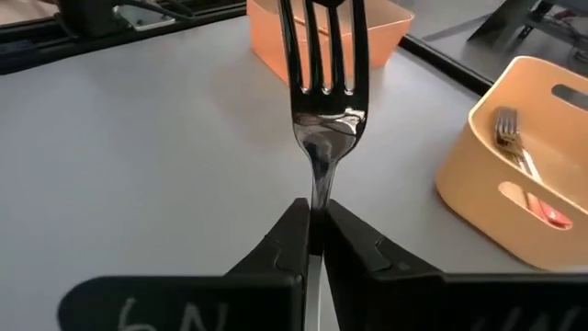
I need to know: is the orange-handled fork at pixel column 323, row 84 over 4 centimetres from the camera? yes
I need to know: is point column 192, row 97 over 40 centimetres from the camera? no
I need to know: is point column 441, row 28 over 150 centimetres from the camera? yes
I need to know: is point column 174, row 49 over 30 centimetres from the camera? yes
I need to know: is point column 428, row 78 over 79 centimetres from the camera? no
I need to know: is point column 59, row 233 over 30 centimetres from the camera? no
